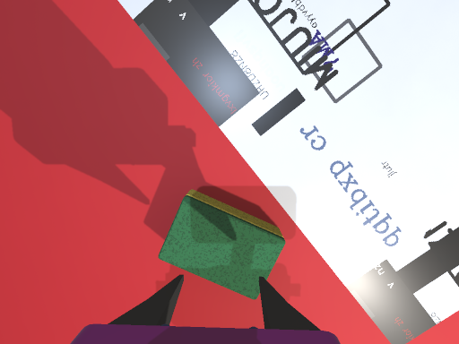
Distance from the fingertips to the sponge at <221, 244>: 2.9 centimeters.
Aiming the tool tip at pixel <73, 238> without moving forward requires 14.0 centimeters left and 0.4 centimeters up.
From the hand's current position, pixel <90, 18> is to the left.
